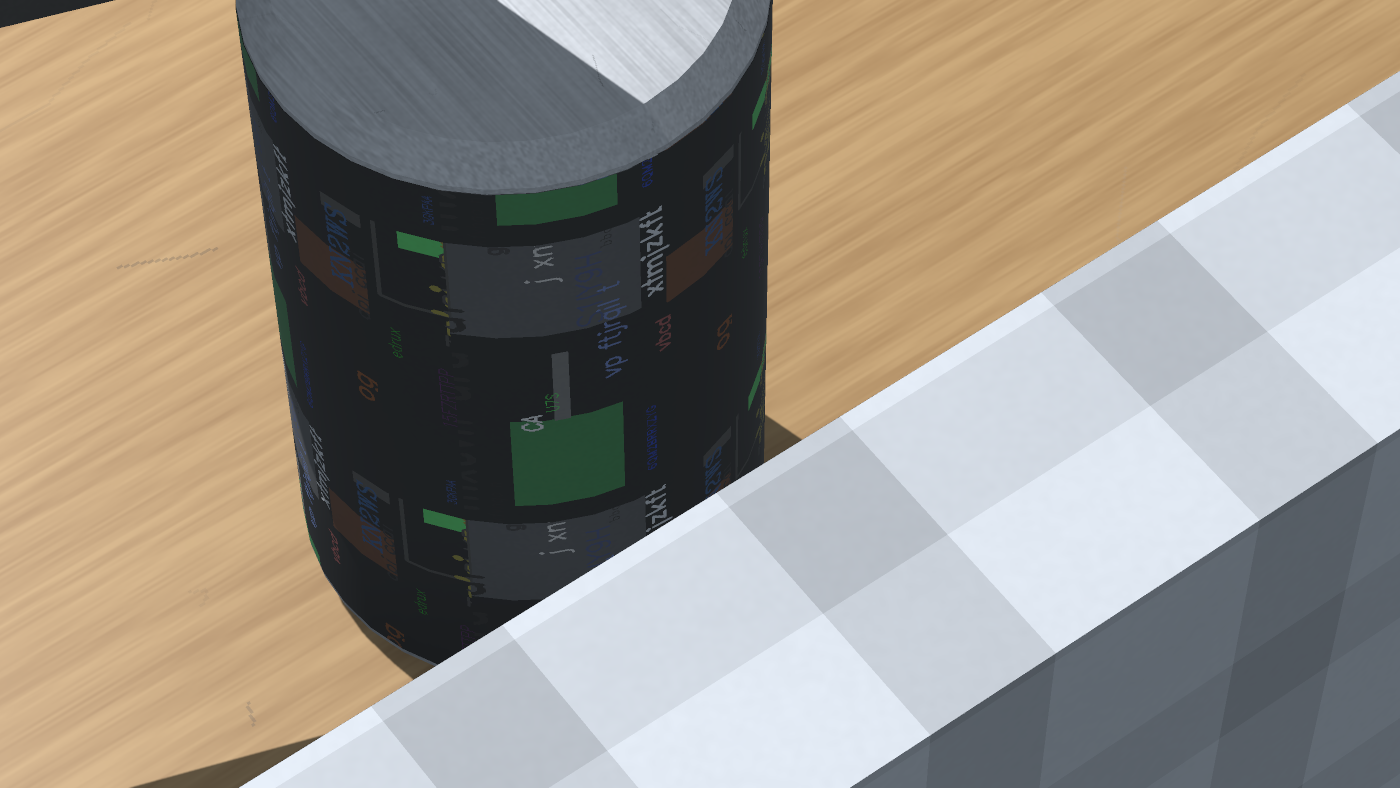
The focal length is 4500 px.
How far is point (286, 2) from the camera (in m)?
0.546
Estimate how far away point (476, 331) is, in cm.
55.9
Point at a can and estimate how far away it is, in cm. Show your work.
Location: (510, 284)
Opposite edges: (279, 333), (765, 333)
Apparent size = 765 - 279 = 486 px
Actual size: about 6.4 cm
Distance = focal length * actual size / apparent size = 4500 * 6.4 / 486 = 59.3 cm
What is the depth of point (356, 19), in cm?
54.4
